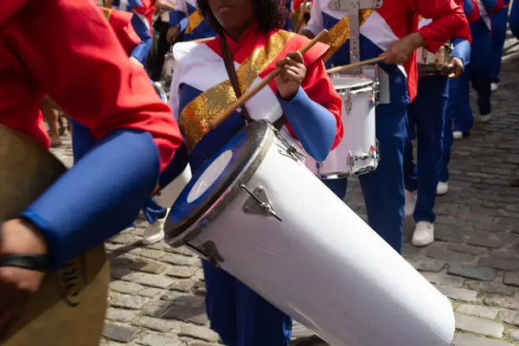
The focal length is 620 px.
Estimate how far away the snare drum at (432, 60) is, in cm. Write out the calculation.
Edge pixels: (417, 57), (452, 57)
True span ≈ 21.0 cm
Span in the image = 452 - 417 = 35 px
Depth = focal length · true span / span in the image = 620 · 21.0 / 35 = 372.0 cm
